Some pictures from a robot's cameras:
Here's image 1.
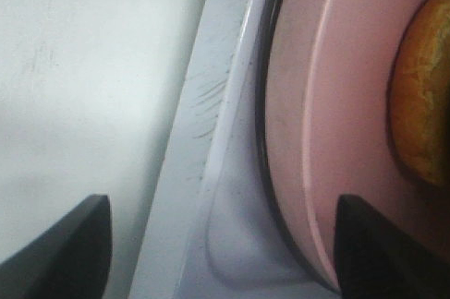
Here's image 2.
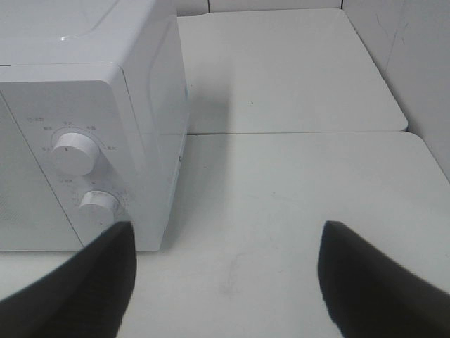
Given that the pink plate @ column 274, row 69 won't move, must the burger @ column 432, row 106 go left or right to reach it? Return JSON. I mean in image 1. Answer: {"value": "left"}
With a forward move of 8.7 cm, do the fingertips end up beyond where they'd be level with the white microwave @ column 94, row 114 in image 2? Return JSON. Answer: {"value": false}
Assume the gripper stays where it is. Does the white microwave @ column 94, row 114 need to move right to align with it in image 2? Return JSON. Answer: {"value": true}
